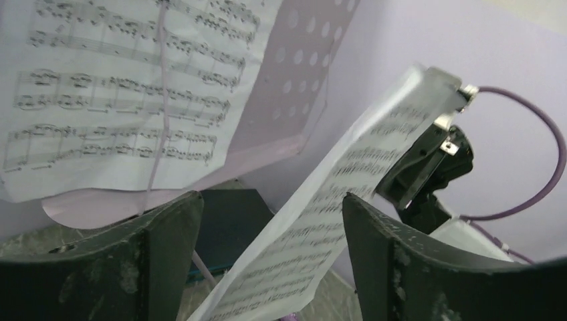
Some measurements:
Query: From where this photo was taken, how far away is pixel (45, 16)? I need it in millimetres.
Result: That's 155 millimetres.
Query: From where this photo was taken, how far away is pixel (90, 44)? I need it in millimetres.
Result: That's 185 millimetres.
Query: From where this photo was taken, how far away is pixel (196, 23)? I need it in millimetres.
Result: That's 233 millimetres.
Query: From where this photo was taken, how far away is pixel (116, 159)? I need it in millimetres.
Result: That's 250 millimetres.
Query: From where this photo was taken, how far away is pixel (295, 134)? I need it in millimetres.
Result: That's 512 millimetres.
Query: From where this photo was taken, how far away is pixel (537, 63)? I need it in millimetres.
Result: That's 664 millimetres.
